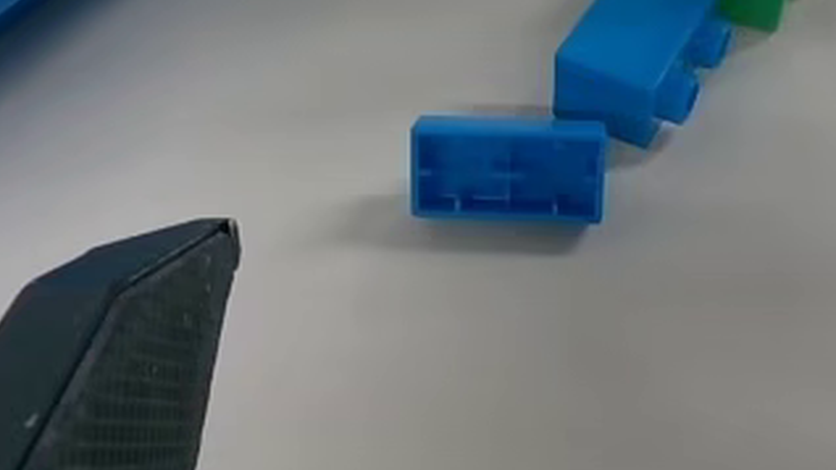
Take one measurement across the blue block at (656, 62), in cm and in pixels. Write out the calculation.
Real span ~ 2.4 cm
Endpoints: (583, 19), (698, 87)
Span in pixels = sqrt((698 - 583)**2 + (87 - 19)**2) = 134 px
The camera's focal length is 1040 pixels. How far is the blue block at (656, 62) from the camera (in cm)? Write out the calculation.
Distance = focal length * real span / span in pixels = 1040 * 2.4 / 134 = 18.6 cm
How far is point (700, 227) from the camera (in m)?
0.172
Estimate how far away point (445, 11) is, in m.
0.210
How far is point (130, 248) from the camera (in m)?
0.085
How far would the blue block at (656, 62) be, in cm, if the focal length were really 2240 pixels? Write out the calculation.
Distance = focal length * real span / span in pixels = 2240 * 2.4 / 134 = 40.1 cm
